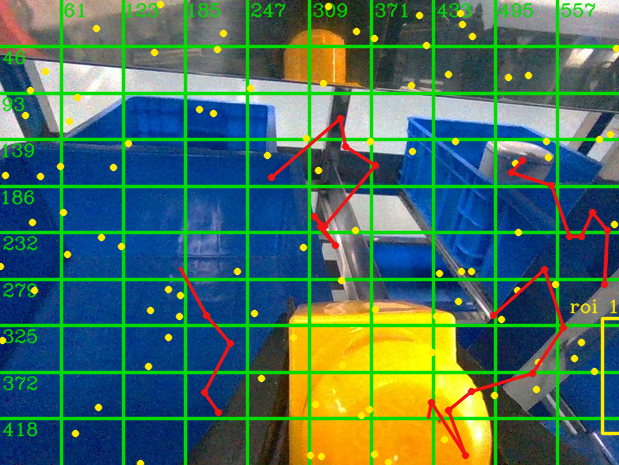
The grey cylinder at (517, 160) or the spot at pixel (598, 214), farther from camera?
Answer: The grey cylinder at (517, 160), by depth.
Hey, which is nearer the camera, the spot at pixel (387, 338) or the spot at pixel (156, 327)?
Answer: Going with the spot at pixel (387, 338).
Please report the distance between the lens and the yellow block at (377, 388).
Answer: I'd say 6.1 cm.
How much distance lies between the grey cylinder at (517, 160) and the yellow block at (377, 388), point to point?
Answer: About 89.1 cm, straight-line.
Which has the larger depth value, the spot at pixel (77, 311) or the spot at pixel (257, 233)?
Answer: My answer is the spot at pixel (257, 233).
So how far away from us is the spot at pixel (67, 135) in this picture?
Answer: It's 61.3 cm away.
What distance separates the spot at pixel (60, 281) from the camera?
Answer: That's 53.2 cm.
